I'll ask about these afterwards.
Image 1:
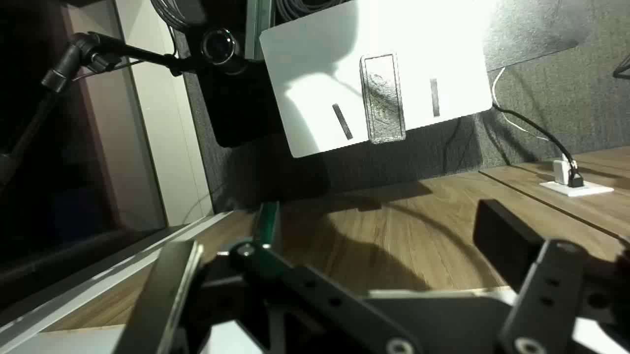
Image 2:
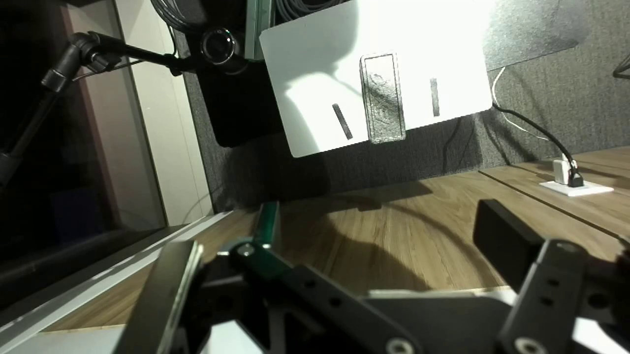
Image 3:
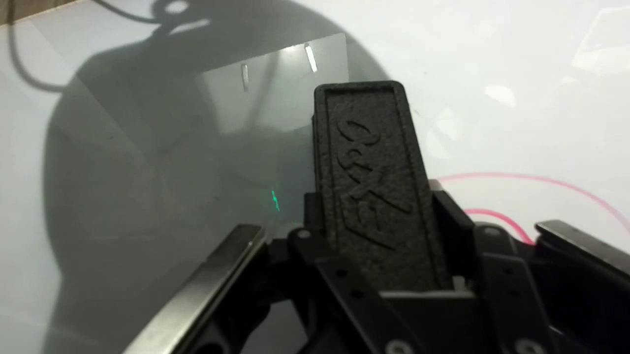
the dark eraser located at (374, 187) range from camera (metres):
0.17
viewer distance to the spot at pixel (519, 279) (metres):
0.09
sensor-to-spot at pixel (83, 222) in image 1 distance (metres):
1.60
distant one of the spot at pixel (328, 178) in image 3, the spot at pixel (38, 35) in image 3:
spot at pixel (38, 35) in image 3
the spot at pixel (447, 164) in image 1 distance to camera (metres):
1.28
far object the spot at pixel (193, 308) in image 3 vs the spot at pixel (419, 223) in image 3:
spot at pixel (419, 223) in image 3
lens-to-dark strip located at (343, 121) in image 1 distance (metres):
0.55
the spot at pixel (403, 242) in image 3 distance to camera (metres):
0.15
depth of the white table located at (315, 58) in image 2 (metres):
0.55
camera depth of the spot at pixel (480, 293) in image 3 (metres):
0.10
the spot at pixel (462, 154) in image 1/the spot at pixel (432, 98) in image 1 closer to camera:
spot at pixel (432, 98) in image 1
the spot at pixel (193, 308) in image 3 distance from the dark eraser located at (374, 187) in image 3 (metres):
0.10
